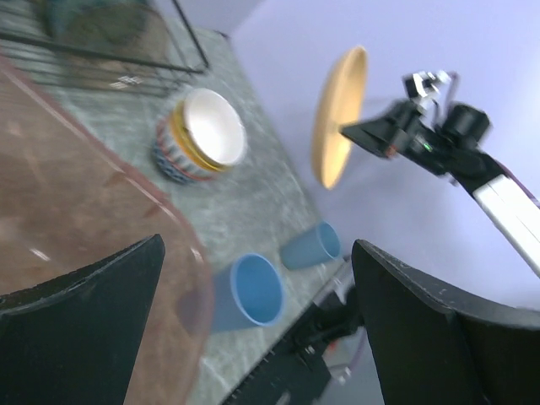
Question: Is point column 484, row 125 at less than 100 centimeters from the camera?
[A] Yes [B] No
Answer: A

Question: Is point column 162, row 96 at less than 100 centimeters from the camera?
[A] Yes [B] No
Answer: A

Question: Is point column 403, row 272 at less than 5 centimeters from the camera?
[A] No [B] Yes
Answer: A

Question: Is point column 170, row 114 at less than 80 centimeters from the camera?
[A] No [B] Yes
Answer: B

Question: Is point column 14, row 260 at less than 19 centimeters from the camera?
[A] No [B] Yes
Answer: A

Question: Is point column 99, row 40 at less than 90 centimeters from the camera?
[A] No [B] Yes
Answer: B

